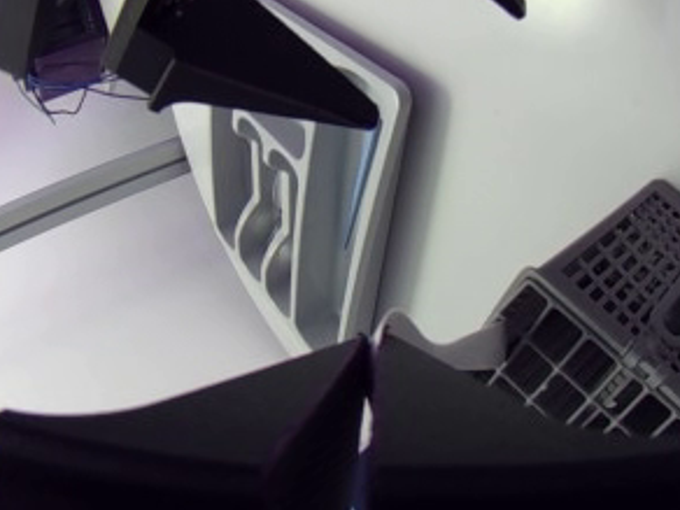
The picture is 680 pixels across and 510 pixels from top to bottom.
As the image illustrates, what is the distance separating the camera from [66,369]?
0.866m

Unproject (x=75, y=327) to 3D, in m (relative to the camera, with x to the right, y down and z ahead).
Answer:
(-0.514, 0.147, 0.930)

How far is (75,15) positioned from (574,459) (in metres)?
1.351

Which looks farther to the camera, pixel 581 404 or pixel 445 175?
pixel 445 175

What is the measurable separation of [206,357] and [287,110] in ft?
2.633

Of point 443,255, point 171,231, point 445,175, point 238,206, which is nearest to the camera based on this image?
point 445,175

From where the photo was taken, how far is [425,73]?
35.1 centimetres

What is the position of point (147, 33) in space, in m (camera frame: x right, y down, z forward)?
(-0.064, -0.069, 0.152)

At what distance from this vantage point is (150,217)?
1.151m

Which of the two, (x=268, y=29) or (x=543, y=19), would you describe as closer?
(x=268, y=29)

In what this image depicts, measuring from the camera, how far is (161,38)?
0.505 ft

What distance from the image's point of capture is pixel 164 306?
984mm

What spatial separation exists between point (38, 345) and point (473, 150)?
2.966 feet

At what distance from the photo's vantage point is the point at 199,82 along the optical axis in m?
0.164

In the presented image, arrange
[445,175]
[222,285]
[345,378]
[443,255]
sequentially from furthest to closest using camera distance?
[222,285], [443,255], [445,175], [345,378]

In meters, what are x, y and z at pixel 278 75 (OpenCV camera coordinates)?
(-0.022, -0.061, 0.174)

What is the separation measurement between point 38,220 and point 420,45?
2.476 feet

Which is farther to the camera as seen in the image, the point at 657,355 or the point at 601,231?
the point at 601,231

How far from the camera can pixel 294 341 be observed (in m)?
0.835

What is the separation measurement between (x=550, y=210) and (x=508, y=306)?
0.479ft

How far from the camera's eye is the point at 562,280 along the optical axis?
0.183 metres

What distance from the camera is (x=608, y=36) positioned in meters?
0.228

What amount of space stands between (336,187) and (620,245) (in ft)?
1.041
